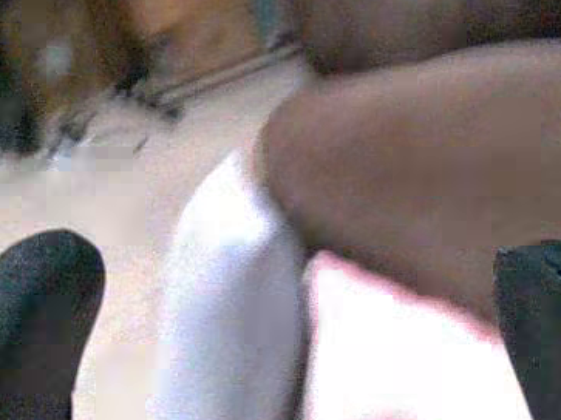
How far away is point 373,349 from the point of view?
505 mm

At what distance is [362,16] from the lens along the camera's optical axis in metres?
0.845

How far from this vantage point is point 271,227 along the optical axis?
0.608 m

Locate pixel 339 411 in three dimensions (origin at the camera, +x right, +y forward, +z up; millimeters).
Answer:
(48, 517, -166)

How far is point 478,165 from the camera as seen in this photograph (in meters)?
0.567

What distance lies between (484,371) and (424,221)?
0.459ft

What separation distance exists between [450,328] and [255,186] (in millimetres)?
304

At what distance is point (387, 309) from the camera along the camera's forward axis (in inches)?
20.72

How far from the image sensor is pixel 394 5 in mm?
851

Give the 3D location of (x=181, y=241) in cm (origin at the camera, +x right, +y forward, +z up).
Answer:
(-10.9, 68.8, -3.5)

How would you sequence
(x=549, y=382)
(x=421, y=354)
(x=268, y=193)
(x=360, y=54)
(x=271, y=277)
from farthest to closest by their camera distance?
(x=360, y=54) → (x=268, y=193) → (x=271, y=277) → (x=421, y=354) → (x=549, y=382)

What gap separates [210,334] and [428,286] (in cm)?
22.1

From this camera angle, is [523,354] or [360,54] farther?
[360,54]

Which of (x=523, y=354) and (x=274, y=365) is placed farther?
(x=274, y=365)

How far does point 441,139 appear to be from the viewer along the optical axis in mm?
612

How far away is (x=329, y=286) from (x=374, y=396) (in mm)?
108

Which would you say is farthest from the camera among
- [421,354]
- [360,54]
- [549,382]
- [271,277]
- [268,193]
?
[360,54]

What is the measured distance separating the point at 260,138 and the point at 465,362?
440 millimetres

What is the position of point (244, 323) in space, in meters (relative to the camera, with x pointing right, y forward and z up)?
(-0.034, 0.596, -0.109)

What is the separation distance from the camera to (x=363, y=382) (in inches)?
19.74

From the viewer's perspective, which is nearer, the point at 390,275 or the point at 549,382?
the point at 549,382

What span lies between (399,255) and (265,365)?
17.8 centimetres

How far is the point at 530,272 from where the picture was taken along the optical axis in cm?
9.1
